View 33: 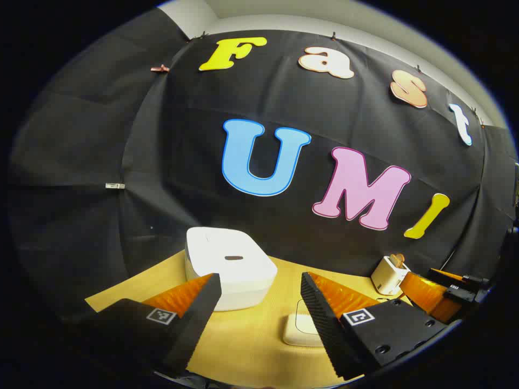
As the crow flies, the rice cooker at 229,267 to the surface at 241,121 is 56.3cm.
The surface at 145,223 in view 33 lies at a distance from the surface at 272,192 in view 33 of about 67.6cm.
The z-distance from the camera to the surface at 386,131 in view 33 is 48.1cm.
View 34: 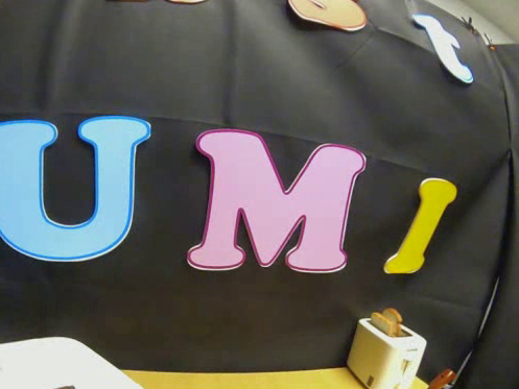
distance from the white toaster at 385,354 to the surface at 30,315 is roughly 82.9cm
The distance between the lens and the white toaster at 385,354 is 68.1cm.
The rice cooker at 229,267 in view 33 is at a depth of 38.3cm.
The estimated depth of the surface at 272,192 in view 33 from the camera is 66.4cm.
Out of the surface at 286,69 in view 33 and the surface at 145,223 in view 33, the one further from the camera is the surface at 145,223 in view 33.
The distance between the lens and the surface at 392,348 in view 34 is 67.2cm.
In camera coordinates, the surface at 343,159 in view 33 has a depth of 55.4cm.
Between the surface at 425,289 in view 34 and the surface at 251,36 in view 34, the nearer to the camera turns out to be the surface at 251,36 in view 34.
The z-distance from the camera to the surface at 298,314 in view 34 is 73.1cm.
